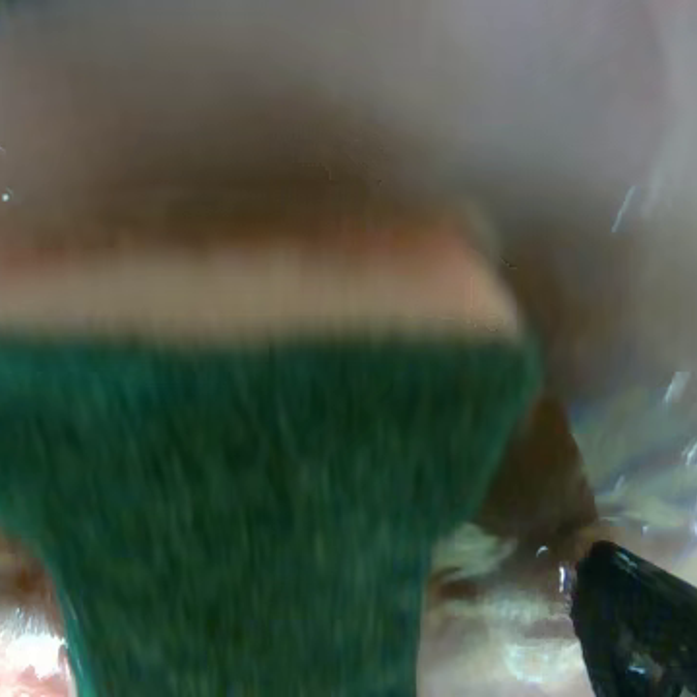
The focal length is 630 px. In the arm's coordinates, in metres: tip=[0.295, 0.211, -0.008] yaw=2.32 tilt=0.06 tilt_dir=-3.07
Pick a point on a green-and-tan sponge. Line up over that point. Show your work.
Green-and-tan sponge: at (229, 446)
Where the gripper would land: (265, 573)
Gap right in the image ≈ -0.005 m
Gap up in the image ≈ 0.032 m
Image right, in the arm's axes = (cos(yaw), sin(yaw)) = (cos(2.32), sin(2.32)) = (-0.681, 0.732)
Image up, in the arm's axes = (-sin(yaw), cos(yaw)) = (-0.732, -0.681)
Move = gap right × image right + gap up × image up = -0.005 × (-0.681, 0.732) + 0.032 × (-0.732, -0.681) = (-0.020, -0.025) m
Goal = tip + move = (0.295, 0.211) + (-0.020, -0.025) = (0.275, 0.186) m
Length of the move = √((-0.020)² + (-0.025)²) = 0.032 m
Lined up before moving (within 0.02 m)? 0.032 ≥ 0.02, so no
